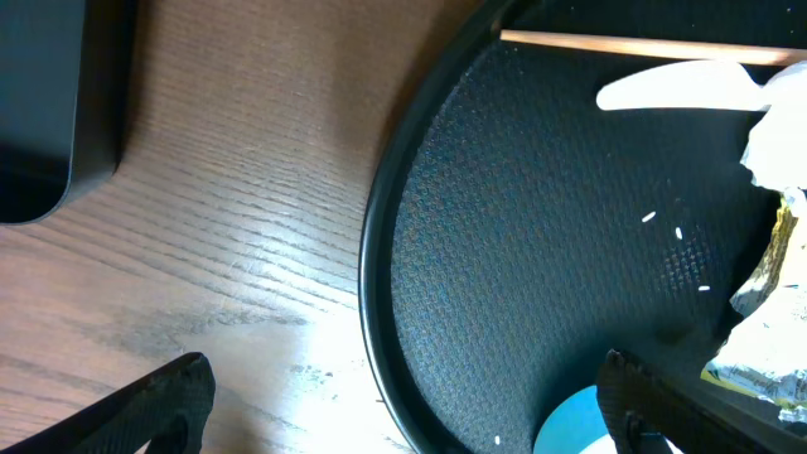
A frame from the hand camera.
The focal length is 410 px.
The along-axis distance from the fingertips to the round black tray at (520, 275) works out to 5 in.
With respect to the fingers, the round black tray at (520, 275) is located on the right.
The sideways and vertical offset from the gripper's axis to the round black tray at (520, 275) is 2 in to the right and 2 in down.
